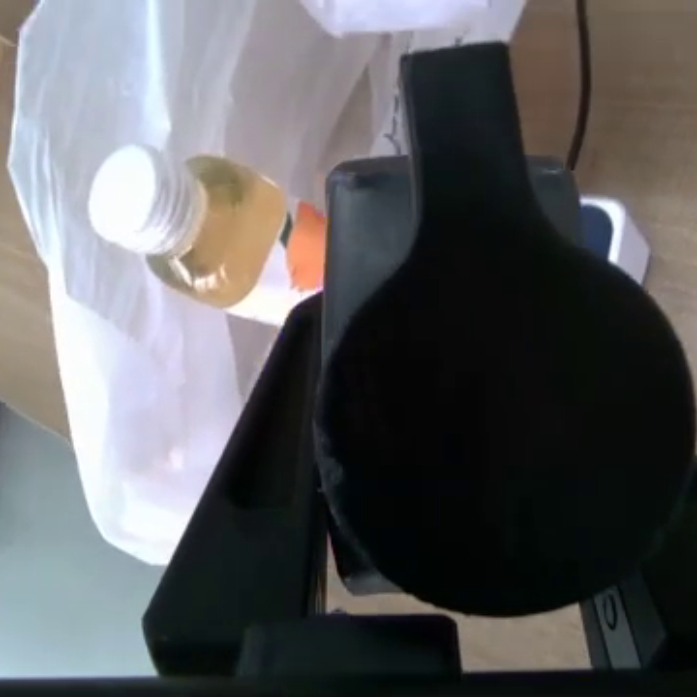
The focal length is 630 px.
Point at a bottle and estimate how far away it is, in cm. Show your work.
Pixel: (194, 213)
Edges: (91, 184), (269, 251)
Span in the image = √((269 - 91)² + (251 - 184)²) = 190 px
Real span ≈ 7.0 cm
Depth = focal length · real span / span in the image = 630 · 7.0 / 190 = 23.2 cm
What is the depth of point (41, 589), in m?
1.474
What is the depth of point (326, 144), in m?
0.386
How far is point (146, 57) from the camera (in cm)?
26.4
